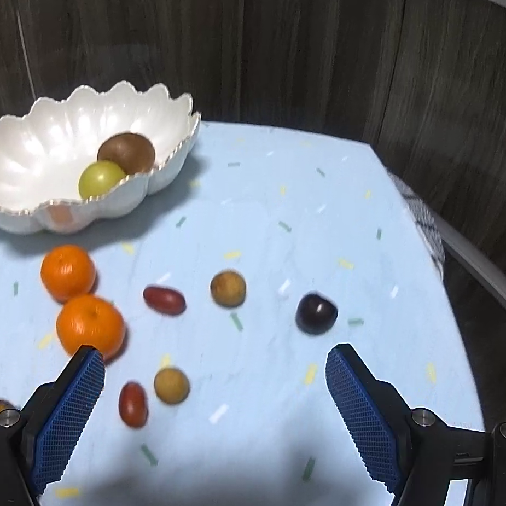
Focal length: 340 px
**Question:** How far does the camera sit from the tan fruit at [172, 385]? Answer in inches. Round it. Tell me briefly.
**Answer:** The distance between the lens and the tan fruit at [172, 385] is 8 in.

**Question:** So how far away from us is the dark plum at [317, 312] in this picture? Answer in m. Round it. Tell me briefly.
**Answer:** The distance from the camera to the dark plum at [317, 312] is 0.22 m.

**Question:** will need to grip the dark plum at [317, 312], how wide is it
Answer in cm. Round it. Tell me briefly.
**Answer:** From the image, the width of the dark plum at [317, 312] is estimated at 3 cm.

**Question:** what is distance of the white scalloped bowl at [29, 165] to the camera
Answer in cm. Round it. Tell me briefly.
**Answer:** The depth of the white scalloped bowl at [29, 165] is 38 cm.

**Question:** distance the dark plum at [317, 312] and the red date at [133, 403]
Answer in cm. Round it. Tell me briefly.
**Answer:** Straight-line distance, the dark plum at [317, 312] to the red date at [133, 403]: 13 cm.

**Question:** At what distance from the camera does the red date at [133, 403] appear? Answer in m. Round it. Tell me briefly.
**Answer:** Measured from the camera, the red date at [133, 403] is 0.19 m away.

